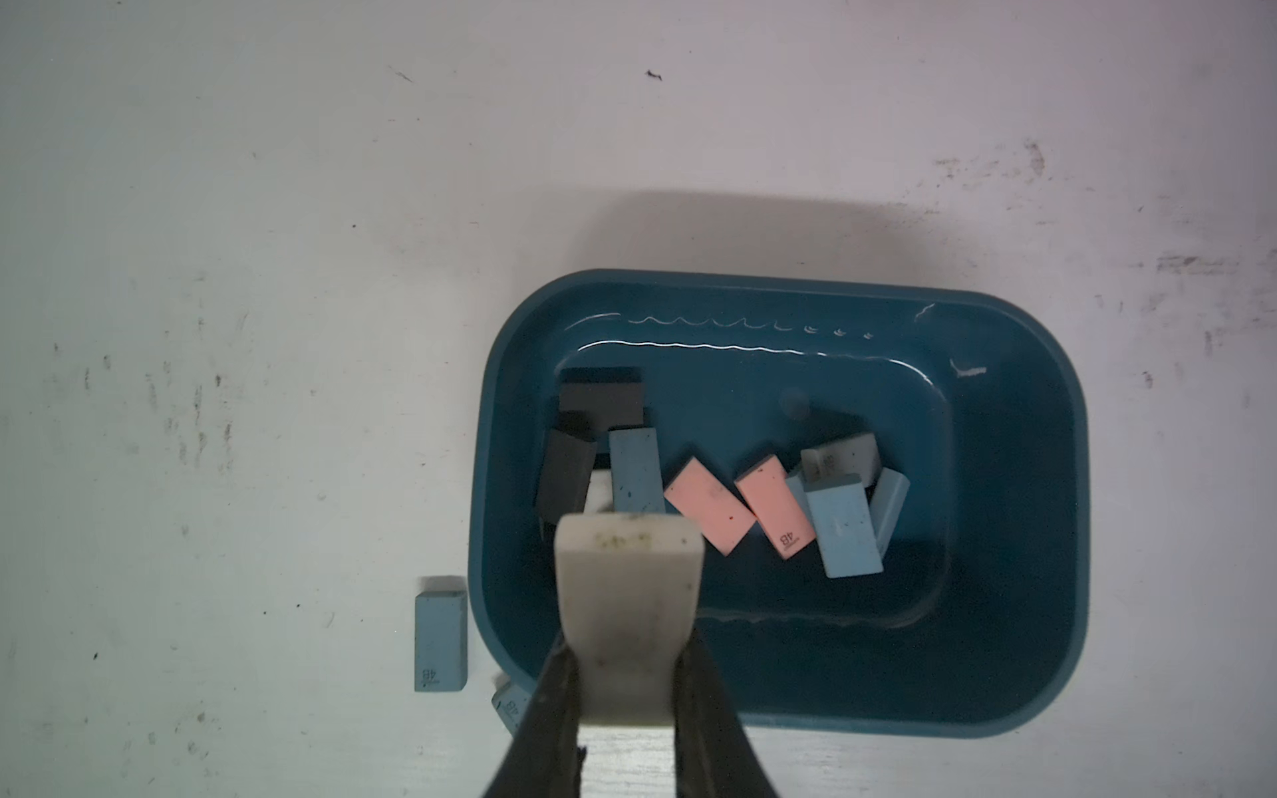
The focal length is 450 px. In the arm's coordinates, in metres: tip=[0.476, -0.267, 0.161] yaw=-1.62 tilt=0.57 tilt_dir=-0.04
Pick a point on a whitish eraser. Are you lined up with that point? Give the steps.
Whitish eraser: pixel (627, 573)
Going straight down, the gripper lands at: (632, 647)
Offset right in the picture ≈ -0.001 m
Offset up in the picture ≈ 0.020 m
Picture right, in the arm's axes = (cos(yaw), sin(yaw)) = (cos(-1.62), sin(-1.62)) = (-0.049, -0.999)
Picture up, in the arm's axes = (-sin(yaw), cos(yaw)) = (0.999, -0.049)
Move = offset right × picture right + offset up × picture up = -0.001 × (-0.049, -0.999) + 0.020 × (0.999, -0.049) = (0.020, 0.000) m
Goal = tip + move = (0.476, -0.267) + (0.020, 0.000) = (0.496, -0.267) m
Distance to move = √(0.020² + 0.000²) = 0.02000 m
Lined up (within 0.02 m)? 0.02000 ≥ 0.02, so no
